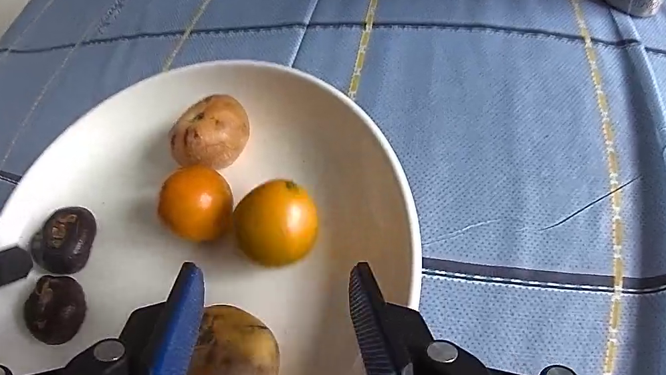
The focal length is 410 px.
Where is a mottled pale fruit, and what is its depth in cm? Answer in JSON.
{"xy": [209, 132], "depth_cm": 20.8}
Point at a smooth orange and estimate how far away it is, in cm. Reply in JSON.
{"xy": [276, 223], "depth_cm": 16.8}
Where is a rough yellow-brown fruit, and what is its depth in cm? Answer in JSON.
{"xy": [233, 361], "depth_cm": 13.2}
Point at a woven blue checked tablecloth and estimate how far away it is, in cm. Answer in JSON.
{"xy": [543, 115], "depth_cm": 19.5}
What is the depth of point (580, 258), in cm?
15.3
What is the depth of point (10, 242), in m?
0.23
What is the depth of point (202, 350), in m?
0.14
